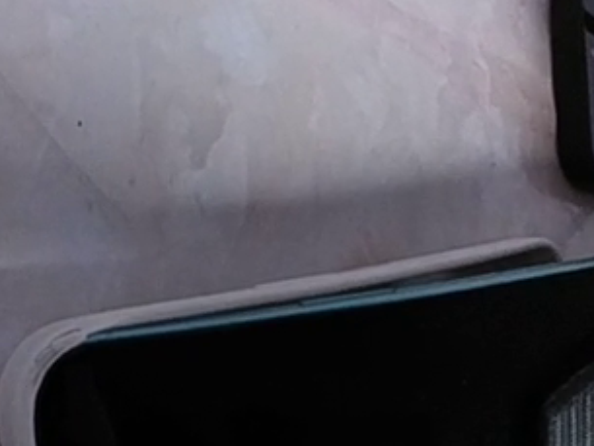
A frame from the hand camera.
What's the distance to the spot at 429,293 from the camera position? A rough figure will do.
Answer:
Somewhere near 12 cm.
What's the distance to the spot at 248,45 from the camera position? A rough figure will do.
Answer:
Somewhere near 14 cm.
What's the distance to the spot at 207,234 from the camera position? A rough figure will do.
Answer:
Somewhere near 13 cm.
What's the distance to the spot at 369,320 from the camera position? A rough figure will do.
Answer:
Somewhere near 11 cm.
What's the distance to the spot at 162,324 from the camera position? A rough figure will do.
Answer:
Somewhere near 10 cm.
What's the distance to the spot at 160,86 from the camera position? A rough figure will do.
Answer:
Somewhere near 12 cm.
What's the distance to the spot at 536,392 from the camera position? A rough figure will do.
Answer:
12 cm.
